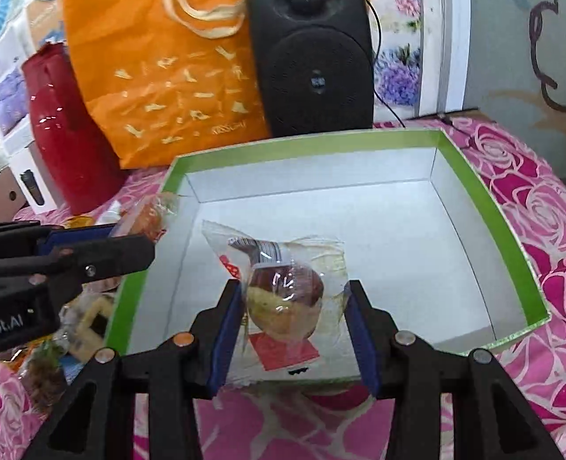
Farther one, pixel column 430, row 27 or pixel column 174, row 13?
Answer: pixel column 430, row 27
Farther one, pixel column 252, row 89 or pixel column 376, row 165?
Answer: pixel column 252, row 89
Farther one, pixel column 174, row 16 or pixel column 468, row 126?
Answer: pixel column 468, row 126
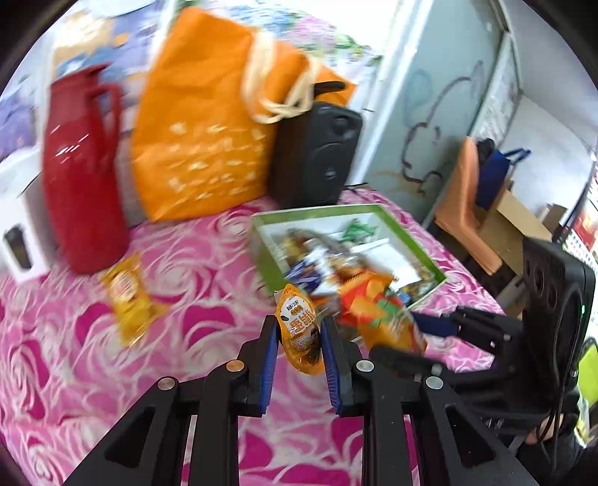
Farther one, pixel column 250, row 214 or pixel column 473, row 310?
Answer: pixel column 250, row 214
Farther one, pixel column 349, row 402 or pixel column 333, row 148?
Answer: pixel column 333, row 148
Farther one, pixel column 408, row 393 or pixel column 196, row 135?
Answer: pixel column 196, row 135
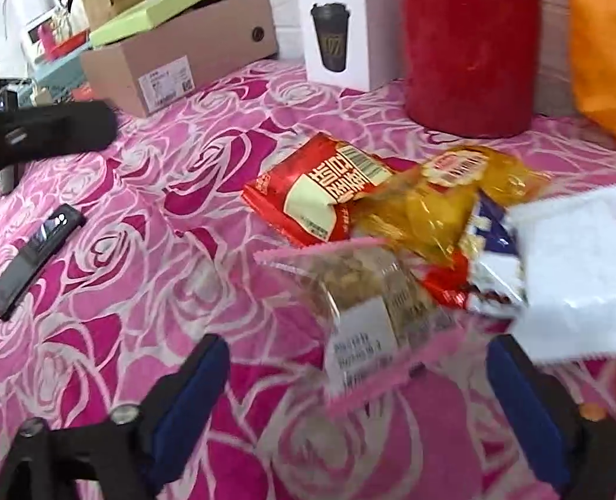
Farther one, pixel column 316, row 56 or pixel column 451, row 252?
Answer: pixel column 316, row 56
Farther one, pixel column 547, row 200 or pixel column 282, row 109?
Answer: pixel column 282, row 109
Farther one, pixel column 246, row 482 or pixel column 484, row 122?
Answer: pixel column 484, row 122
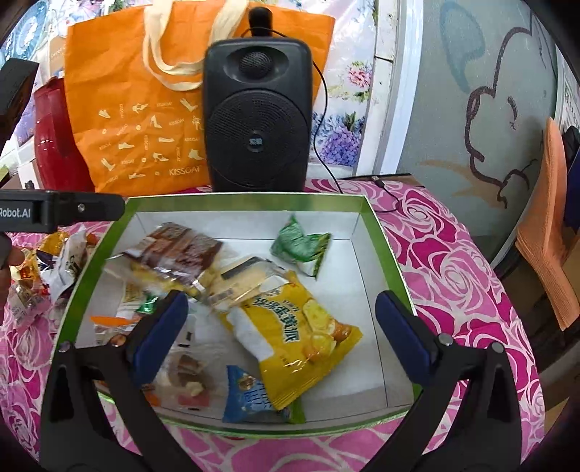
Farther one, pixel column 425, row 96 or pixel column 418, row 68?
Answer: pixel column 425, row 96
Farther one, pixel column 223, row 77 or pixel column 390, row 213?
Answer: pixel column 390, row 213
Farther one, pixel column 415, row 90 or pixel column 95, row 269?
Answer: pixel column 415, row 90
